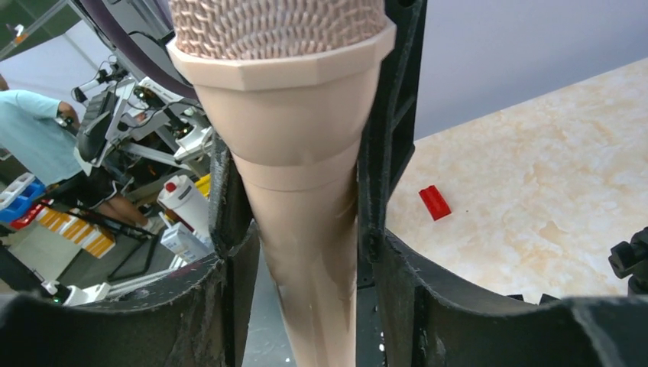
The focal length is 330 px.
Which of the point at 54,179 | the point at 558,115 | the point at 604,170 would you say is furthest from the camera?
the point at 54,179

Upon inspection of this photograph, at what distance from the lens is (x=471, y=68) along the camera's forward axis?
0.681 m

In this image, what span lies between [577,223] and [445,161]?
10.00 inches

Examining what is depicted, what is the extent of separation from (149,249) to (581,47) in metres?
2.961

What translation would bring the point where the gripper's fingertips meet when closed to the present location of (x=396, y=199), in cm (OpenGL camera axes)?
(14.5, -0.7, -49.3)

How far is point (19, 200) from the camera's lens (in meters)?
2.640

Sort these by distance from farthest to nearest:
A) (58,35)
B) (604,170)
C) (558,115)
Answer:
1. (58,35)
2. (558,115)
3. (604,170)

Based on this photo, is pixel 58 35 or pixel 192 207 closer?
pixel 192 207

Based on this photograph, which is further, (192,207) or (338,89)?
(192,207)

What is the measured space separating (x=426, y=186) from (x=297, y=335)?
1.761ft

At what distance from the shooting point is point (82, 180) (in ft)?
8.459

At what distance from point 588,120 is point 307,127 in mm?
665

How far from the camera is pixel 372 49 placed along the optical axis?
0.216ft

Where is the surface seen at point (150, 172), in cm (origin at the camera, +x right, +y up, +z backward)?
(-164.0, 12.6, -309.9)

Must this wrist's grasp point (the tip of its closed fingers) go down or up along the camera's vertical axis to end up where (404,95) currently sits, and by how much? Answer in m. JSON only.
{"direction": "up", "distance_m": 0.055}

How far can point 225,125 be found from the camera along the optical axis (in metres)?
0.073

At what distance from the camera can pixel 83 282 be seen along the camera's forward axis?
2892 mm

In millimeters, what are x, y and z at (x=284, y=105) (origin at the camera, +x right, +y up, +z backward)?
(-8, 16, -66)

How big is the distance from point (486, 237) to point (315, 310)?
44.4cm

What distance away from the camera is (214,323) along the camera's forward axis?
3.22 inches

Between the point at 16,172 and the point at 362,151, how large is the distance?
12.430ft

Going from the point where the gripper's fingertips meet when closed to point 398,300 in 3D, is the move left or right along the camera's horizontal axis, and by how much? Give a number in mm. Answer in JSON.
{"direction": "right", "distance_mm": 25}

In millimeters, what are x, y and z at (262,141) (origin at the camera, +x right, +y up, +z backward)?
(-14, 10, -73)

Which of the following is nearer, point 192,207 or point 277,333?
point 277,333

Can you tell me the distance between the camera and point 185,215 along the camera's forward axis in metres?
0.806

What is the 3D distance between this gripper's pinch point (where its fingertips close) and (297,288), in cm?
3.7

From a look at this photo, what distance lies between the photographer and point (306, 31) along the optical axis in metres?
0.058
